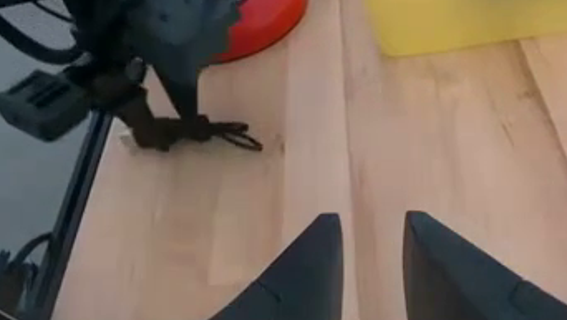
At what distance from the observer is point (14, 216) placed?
5.274 ft

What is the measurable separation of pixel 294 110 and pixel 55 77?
16.5 centimetres

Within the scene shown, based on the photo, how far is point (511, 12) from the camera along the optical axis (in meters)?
0.378

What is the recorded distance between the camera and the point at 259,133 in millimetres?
406

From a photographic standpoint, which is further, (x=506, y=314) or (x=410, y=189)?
(x=410, y=189)

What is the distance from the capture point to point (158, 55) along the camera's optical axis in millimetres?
335

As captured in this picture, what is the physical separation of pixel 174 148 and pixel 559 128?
0.905 ft

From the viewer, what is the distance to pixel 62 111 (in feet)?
1.086

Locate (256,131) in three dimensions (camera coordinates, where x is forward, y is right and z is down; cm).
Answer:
(40.9, -2.0, -2.1)

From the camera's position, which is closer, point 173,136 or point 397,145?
point 397,145

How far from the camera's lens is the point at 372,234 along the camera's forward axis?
33.0 centimetres

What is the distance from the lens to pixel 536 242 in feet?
0.979

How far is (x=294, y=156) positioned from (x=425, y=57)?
13.2cm

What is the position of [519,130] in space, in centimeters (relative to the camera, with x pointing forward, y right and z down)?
(34.8, 15.8, -2.0)

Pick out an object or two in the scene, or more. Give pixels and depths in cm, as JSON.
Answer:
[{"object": "yellow bin", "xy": [528, 7], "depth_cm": 37.5}]

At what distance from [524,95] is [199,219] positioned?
24.1cm

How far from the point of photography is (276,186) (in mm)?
372

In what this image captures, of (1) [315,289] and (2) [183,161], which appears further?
(2) [183,161]
